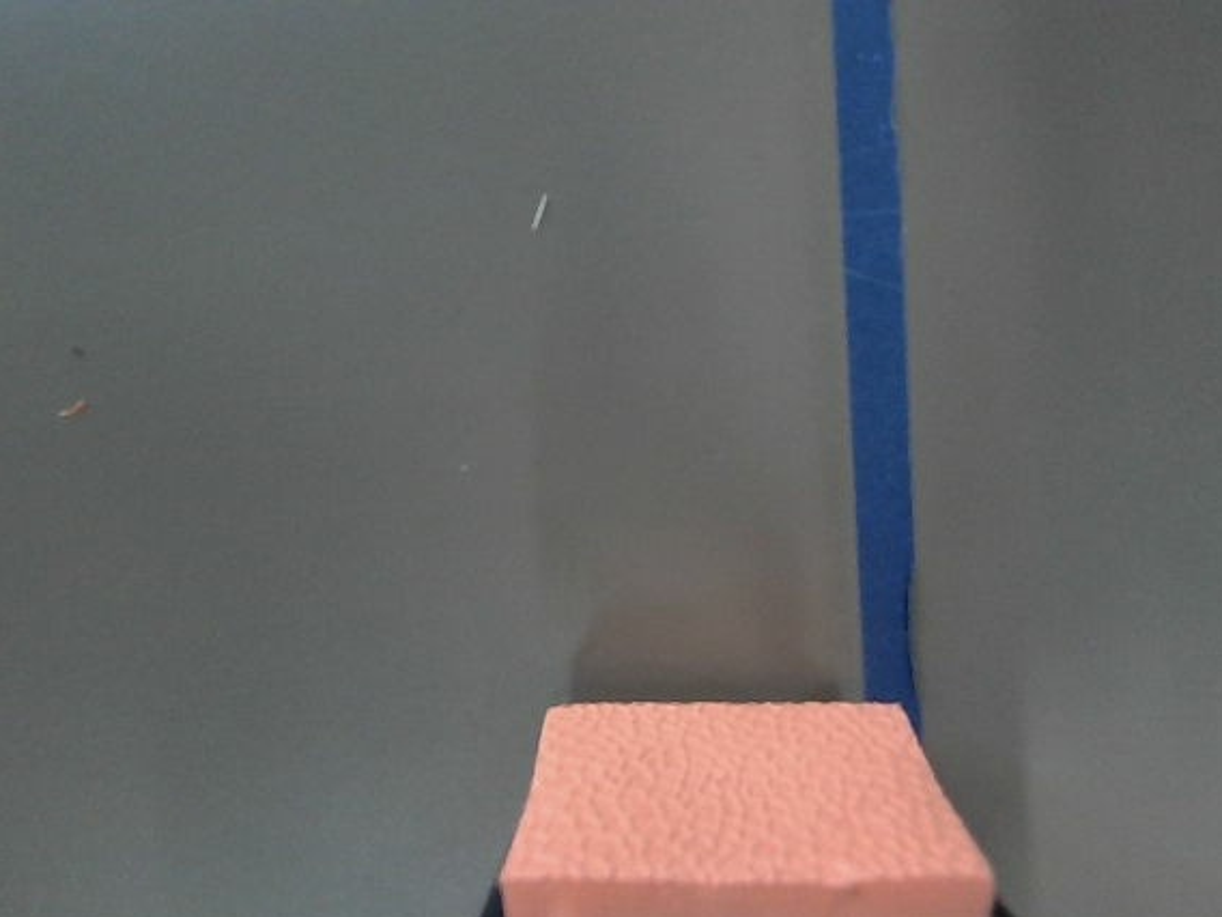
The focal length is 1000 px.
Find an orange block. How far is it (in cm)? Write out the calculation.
Pixel: (728, 866)
Edge pixels: (504, 868), (988, 868)
Apparent span = 988 - 504 = 484 px
True span ≈ 6.1 cm
Depth = focal length × true span / apparent span = 1000 × 6.1 / 484 = 12.6 cm
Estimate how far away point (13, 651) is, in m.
0.185
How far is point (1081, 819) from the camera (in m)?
0.183
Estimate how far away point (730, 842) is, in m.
0.133
